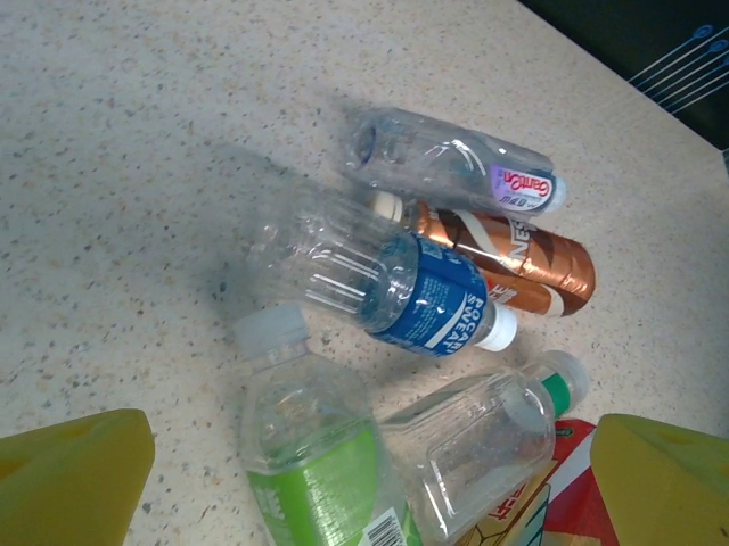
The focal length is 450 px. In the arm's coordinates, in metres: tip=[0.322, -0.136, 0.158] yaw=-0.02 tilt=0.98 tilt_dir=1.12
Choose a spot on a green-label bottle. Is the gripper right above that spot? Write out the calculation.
Green-label bottle: pixel (313, 444)
Spot straight below the gripper: (208, 440)
Gap right in the picture ≈ 0.029 m
Gap up in the picture ≈ -0.001 m
Picture right, in the arm's axes = (cos(yaw), sin(yaw)) = (cos(-0.02), sin(-0.02)) = (1.000, -0.020)
Picture up, in the arm's axes = (-sin(yaw), cos(yaw)) = (0.020, 1.000)
Move = gap right × picture right + gap up × picture up = 0.029 × (1.000, -0.020) + (-0.001) × (0.020, 1.000) = (0.029, -0.002) m
Goal = tip + move = (0.322, -0.136) + (0.029, -0.002) = (0.351, -0.138) m
Length of the move = √(0.029² + (-0.002)²) = 0.029 m
Lined up (within 0.02 m)? 0.029 ≥ 0.02, so no
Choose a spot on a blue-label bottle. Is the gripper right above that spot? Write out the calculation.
Blue-label bottle: pixel (422, 296)
Spot straight below the gripper: (208, 440)
Gap right in the picture ≈ 0.080 m
Gap up in the picture ≈ 0.068 m
Picture right, in the arm's axes = (cos(yaw), sin(yaw)) = (cos(-0.02), sin(-0.02)) = (1.000, -0.020)
Picture up, in the arm's axes = (-sin(yaw), cos(yaw)) = (0.020, 1.000)
Move = gap right × picture right + gap up × picture up = 0.080 × (1.000, -0.020) + 0.068 × (0.020, 1.000) = (0.081, 0.066) m
Goal = tip + move = (0.322, -0.136) + (0.081, 0.066) = (0.403, -0.070) m
Length of the move = √(0.081² + 0.066²) = 0.104 m
Lined up (within 0.02 m)? 0.104 ≥ 0.02, so no
